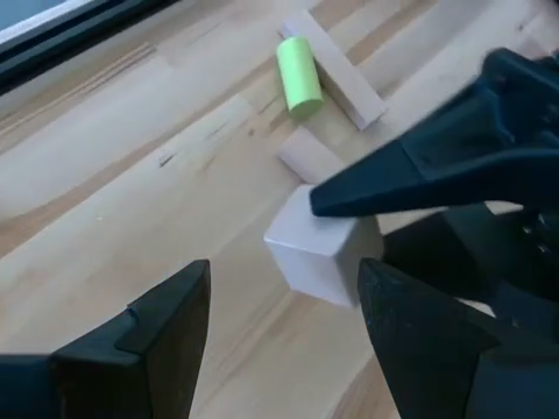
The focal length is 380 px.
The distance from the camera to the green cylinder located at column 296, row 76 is 30 centimetres.
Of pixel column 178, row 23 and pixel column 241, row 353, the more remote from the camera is pixel column 178, row 23.
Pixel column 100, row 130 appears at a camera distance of 26 centimetres.
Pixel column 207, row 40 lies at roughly 31 centimetres from the camera.
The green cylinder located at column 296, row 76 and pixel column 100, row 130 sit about 16 centimetres from each other.
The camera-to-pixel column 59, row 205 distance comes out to 24 centimetres.
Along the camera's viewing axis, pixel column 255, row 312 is 26 centimetres out.
